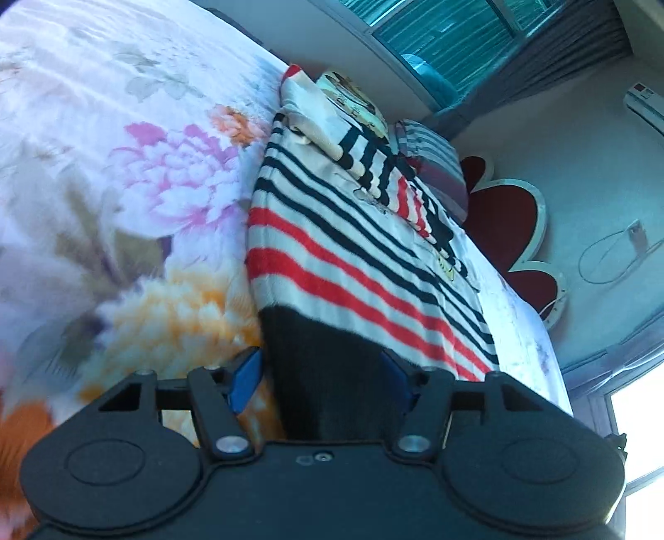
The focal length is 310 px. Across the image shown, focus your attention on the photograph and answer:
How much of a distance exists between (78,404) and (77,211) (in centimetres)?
8.1

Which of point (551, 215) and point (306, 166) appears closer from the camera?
point (306, 166)

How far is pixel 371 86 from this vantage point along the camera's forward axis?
1.642 metres

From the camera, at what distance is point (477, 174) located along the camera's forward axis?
6.039ft

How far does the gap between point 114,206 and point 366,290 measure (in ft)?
0.619

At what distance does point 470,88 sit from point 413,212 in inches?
72.43

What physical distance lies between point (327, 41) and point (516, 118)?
4.662 ft

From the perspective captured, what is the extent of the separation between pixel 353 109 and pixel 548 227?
1232mm

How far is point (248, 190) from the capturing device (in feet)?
0.665

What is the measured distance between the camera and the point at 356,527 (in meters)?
0.041

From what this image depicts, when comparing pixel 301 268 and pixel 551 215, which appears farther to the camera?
pixel 551 215

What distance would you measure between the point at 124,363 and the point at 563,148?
226.7 cm

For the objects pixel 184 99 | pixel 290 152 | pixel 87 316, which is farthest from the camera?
pixel 290 152

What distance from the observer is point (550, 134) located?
1499mm

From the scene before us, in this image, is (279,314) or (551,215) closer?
(279,314)

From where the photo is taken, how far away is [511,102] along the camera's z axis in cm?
158.6

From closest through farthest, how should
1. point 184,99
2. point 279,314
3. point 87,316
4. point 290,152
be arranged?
point 87,316, point 279,314, point 184,99, point 290,152

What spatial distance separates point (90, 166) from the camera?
0.370 ft

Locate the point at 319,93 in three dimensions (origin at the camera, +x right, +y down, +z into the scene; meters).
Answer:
(-0.006, -0.287, 0.404)

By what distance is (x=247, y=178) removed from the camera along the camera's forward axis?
0.207m

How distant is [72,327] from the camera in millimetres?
88

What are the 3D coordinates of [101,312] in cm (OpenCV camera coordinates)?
(-8.8, 1.1, 9.9)

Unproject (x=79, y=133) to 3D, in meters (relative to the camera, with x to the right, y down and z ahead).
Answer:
(-0.129, -0.080, 0.111)
